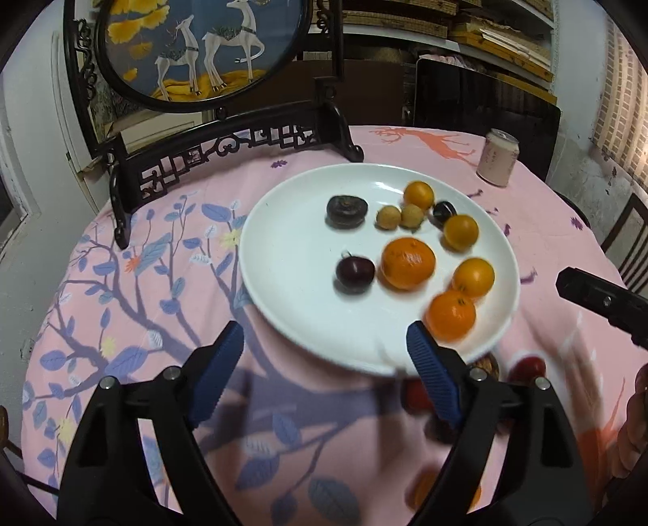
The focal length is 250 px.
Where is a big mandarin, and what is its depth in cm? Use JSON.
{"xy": [407, 263], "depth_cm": 18.0}
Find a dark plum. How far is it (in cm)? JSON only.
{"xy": [354, 273], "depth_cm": 18.3}
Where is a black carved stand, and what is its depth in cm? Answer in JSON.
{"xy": [227, 134], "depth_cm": 31.3}
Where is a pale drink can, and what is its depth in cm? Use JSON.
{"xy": [497, 162], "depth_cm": 31.8}
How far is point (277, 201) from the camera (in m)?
0.250
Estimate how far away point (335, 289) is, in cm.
20.3
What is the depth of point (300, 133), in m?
0.377
